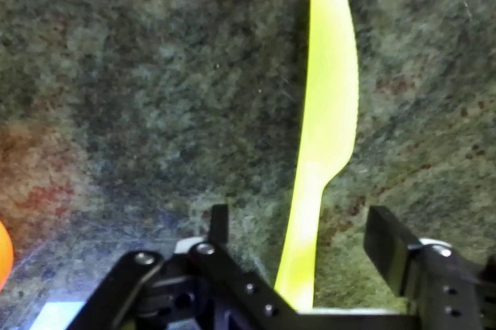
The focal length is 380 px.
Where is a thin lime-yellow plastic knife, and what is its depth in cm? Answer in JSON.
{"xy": [331, 89], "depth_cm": 15.1}
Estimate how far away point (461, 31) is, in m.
0.15
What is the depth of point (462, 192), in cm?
17.3
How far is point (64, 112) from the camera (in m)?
0.15
